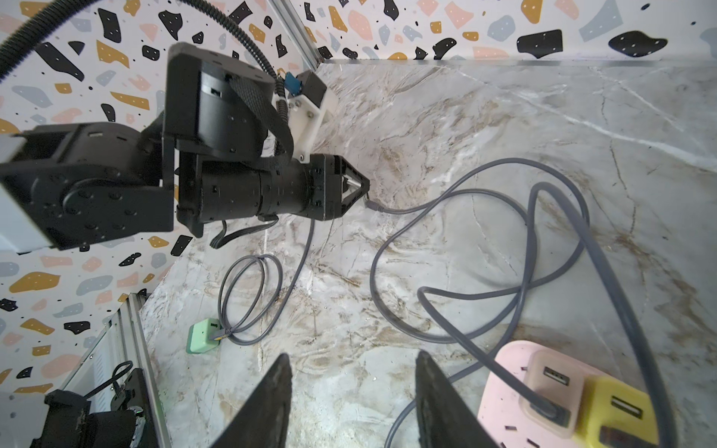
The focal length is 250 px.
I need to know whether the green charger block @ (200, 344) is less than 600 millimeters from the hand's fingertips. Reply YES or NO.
YES

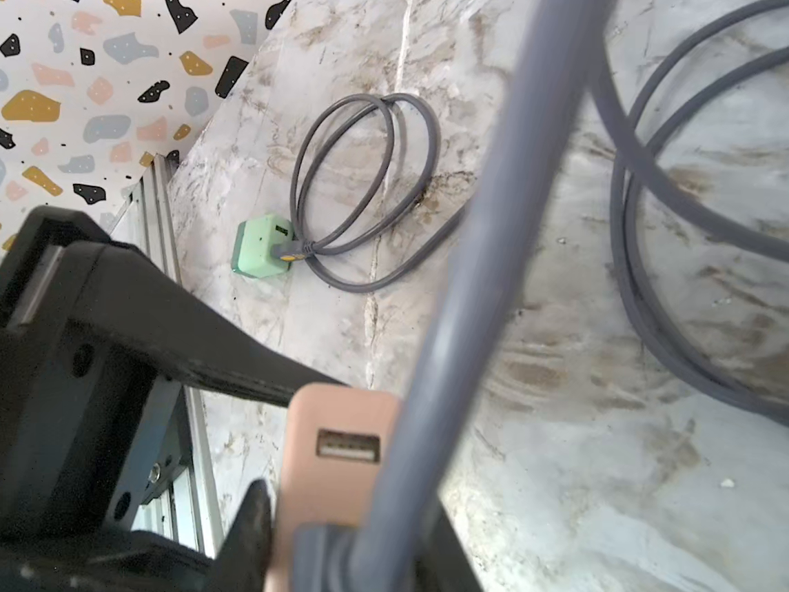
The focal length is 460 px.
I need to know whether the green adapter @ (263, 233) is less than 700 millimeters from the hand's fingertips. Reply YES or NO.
YES

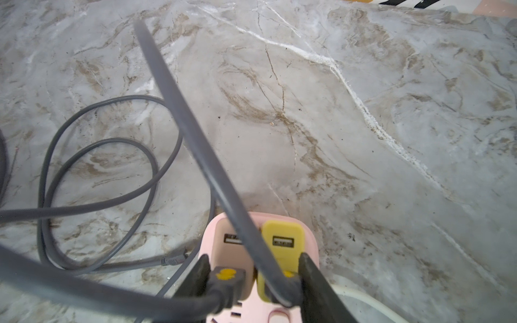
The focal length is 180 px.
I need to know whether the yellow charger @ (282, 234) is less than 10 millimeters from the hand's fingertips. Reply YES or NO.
NO

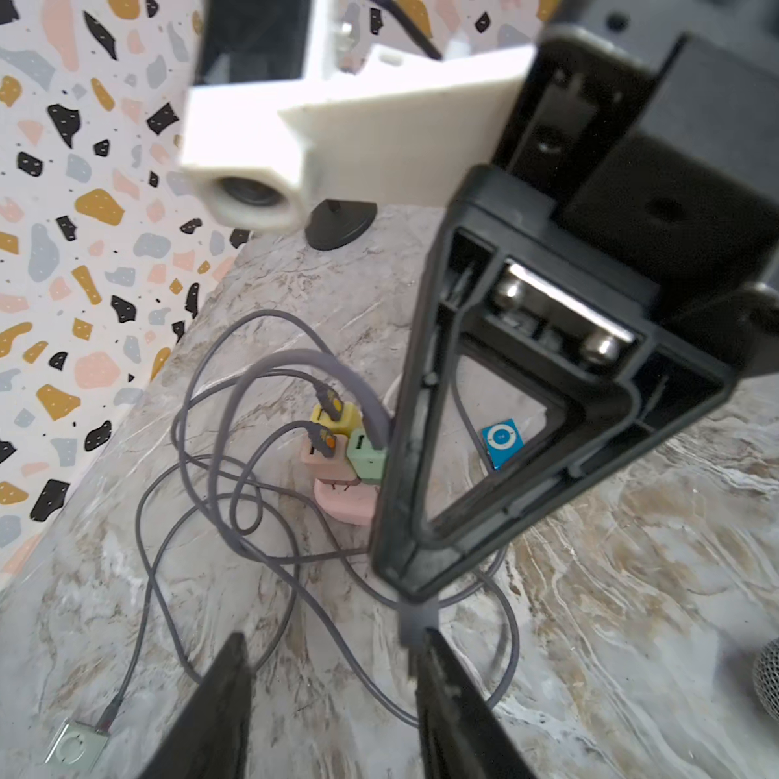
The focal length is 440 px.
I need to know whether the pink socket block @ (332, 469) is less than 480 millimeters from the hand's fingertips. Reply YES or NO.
YES

